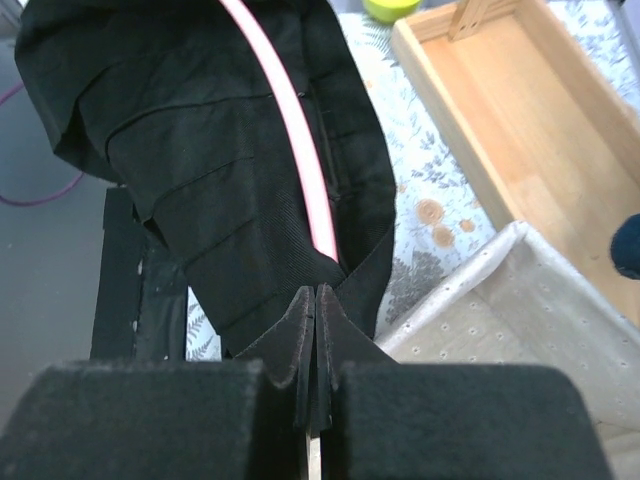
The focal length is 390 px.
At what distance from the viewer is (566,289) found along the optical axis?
1.145 ft

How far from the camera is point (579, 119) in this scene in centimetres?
59.1

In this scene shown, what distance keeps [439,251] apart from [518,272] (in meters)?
0.153

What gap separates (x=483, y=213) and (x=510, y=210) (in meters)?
0.054

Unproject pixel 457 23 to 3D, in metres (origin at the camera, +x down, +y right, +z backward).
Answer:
(-0.348, 0.216, -0.612)

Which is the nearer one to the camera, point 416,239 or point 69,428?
point 69,428

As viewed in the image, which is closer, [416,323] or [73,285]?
[416,323]

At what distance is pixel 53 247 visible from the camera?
1.779 feet

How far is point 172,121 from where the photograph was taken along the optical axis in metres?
0.250

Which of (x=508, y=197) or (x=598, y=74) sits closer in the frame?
(x=508, y=197)

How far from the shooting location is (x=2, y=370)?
1.611 feet

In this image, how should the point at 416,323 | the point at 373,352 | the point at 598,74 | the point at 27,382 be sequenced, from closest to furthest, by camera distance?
the point at 373,352 → the point at 416,323 → the point at 27,382 → the point at 598,74

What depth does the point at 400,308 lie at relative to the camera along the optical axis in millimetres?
508

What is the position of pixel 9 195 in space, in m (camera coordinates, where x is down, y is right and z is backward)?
(-0.072, -0.455, -0.568)

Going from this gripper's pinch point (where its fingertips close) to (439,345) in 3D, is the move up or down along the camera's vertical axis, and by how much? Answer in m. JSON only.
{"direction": "down", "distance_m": 0.106}

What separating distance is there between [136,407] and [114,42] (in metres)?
0.319

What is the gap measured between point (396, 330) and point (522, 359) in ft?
0.826

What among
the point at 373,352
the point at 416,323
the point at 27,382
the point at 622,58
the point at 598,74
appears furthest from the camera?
the point at 622,58

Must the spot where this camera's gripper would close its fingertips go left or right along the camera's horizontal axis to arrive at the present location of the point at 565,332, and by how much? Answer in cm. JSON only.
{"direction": "right", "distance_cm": 24.8}

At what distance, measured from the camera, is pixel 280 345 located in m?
0.088

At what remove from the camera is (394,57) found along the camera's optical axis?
2.091 ft

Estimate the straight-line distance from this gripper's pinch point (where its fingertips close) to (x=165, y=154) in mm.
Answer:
153

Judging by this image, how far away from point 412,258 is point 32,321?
509mm

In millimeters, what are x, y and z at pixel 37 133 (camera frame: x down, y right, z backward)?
(-172, -438, -601)

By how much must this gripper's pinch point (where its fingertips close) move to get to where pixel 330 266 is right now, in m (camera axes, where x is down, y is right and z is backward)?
(-0.009, 0.006, -0.025)

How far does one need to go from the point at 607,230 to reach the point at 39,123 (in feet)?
2.798

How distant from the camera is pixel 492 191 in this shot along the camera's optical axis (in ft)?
1.699
